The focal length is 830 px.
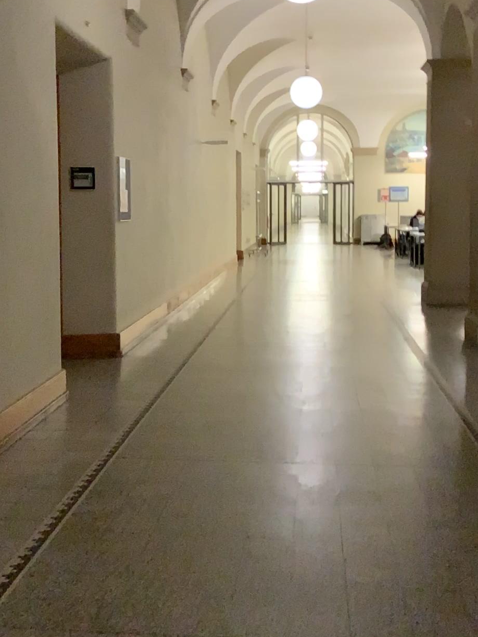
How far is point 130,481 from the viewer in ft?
13.6

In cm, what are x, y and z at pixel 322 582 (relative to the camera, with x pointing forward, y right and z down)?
(309, 30, 95)

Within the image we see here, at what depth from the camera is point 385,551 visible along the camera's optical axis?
337 cm

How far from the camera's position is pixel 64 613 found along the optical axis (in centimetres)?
286

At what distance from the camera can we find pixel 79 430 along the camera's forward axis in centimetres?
498

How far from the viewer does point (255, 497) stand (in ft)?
12.9

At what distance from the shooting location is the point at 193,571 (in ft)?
10.4

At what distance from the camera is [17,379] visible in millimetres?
4994

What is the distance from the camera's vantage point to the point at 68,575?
3.14 m

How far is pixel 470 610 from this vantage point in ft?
9.54
